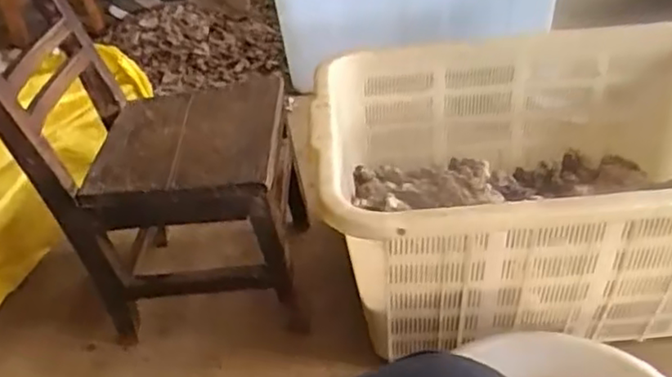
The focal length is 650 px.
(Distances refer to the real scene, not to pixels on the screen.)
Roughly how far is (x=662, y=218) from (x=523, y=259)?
148 millimetres

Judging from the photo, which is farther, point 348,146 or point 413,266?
point 348,146

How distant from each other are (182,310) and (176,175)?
28.3cm

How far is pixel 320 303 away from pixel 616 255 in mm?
515

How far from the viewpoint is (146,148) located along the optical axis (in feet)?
2.799

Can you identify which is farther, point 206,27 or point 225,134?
point 206,27

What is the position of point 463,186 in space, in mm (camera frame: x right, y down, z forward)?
(173, -2, 883)

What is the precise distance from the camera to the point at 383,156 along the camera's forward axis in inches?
41.96

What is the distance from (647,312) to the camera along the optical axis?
0.799m

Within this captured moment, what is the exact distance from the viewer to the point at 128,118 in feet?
3.033

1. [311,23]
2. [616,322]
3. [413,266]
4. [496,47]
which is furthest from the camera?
[311,23]

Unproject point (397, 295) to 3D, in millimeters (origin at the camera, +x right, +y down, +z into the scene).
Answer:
(73, 127, 759)

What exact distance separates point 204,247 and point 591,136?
0.672 meters

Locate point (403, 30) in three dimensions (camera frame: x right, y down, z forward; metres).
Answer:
(0.159, -0.369, 1.558)

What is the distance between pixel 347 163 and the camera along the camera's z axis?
106.9 centimetres

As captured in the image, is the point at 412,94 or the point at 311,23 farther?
the point at 311,23

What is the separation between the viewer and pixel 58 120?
1091 millimetres

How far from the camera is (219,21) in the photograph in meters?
1.733

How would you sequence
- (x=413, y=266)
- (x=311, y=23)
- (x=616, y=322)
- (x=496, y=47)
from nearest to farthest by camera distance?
(x=413, y=266), (x=616, y=322), (x=496, y=47), (x=311, y=23)

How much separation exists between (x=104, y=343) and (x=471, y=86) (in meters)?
0.681

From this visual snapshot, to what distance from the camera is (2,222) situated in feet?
3.116

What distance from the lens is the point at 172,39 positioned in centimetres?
164.7

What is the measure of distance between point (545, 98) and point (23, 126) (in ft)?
2.475
